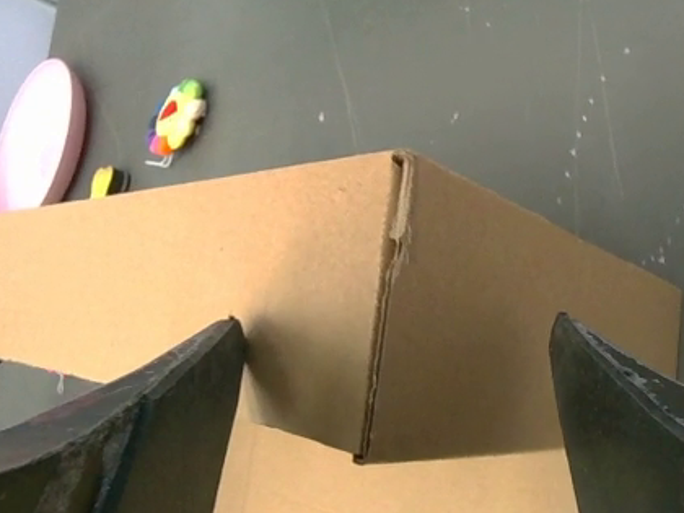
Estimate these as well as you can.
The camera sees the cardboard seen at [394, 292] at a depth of 0.125m.
